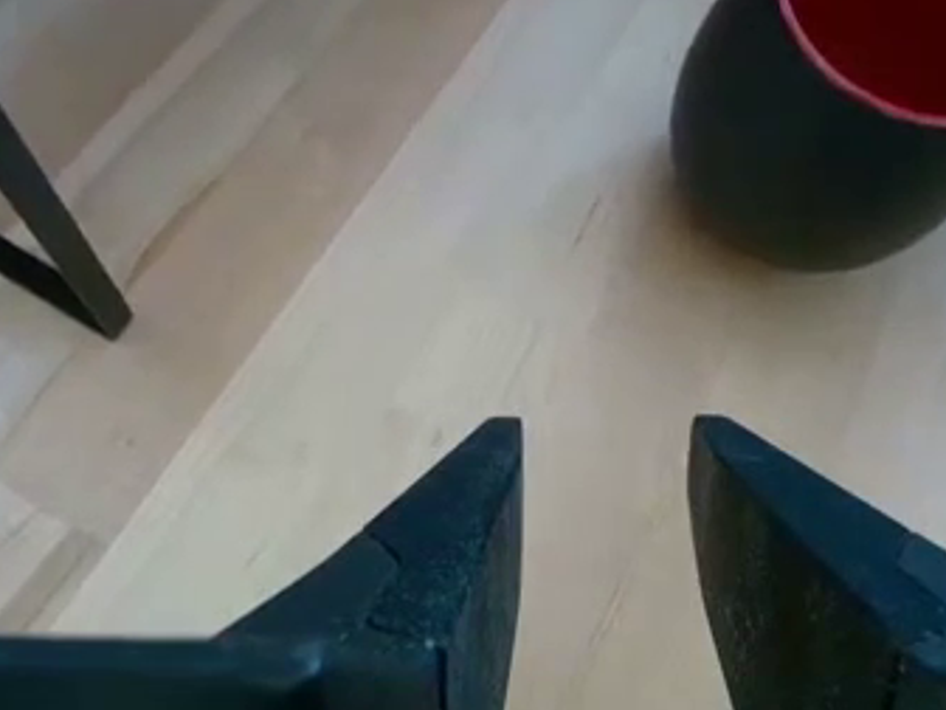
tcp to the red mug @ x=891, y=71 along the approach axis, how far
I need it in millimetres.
224 millimetres
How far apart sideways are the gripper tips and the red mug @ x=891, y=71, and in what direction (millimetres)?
118 millimetres right
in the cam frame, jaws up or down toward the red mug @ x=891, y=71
up
